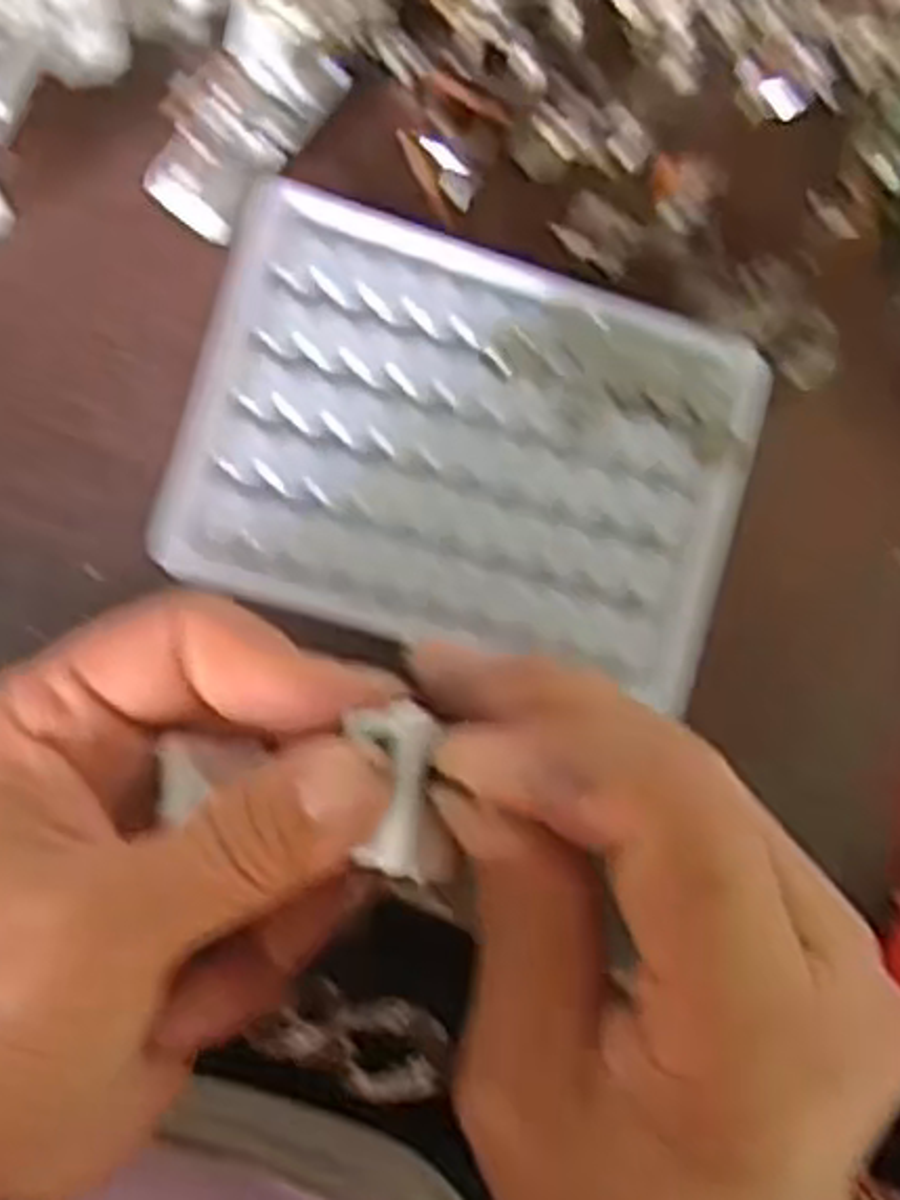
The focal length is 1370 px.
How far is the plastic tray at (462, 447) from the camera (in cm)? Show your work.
Edge pixels: (195, 372), (734, 525)
Physical span ≈ 13.6 cm
Span in the image = √((734 − 195)² + (525 − 372)²) = 560 px
Distance from the camera = focal length × physical span ÷ span in the image = 1370 × 13.6 ÷ 560 = 33.3 cm
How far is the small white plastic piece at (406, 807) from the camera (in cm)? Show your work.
Edge pixels: (401, 700), (389, 880)
Physical span ≈ 3.0 cm
Span in the image = √((401 − 389)² + (880 − 700)²) = 180 px
Distance from the camera = focal length × physical span ÷ span in the image = 1370 × 3.0 ÷ 180 = 22.8 cm
